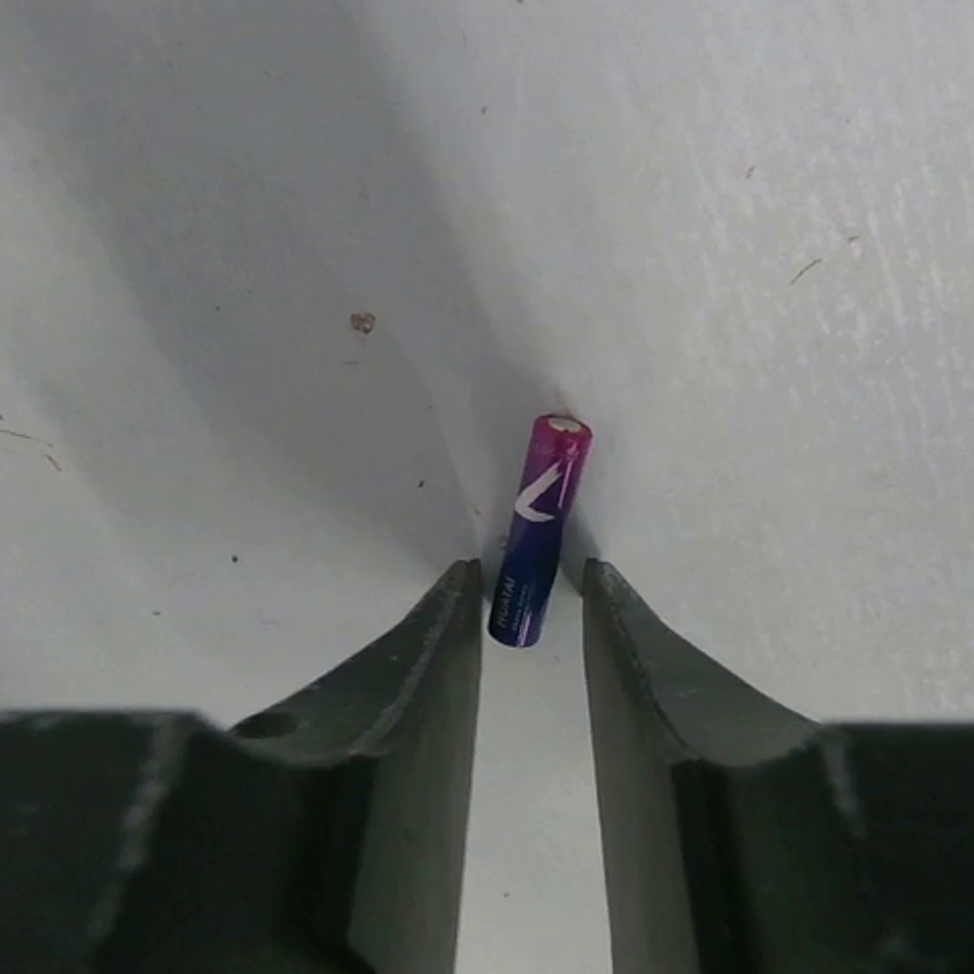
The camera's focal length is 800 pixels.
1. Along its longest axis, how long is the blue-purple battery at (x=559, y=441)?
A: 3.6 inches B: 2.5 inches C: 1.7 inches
C
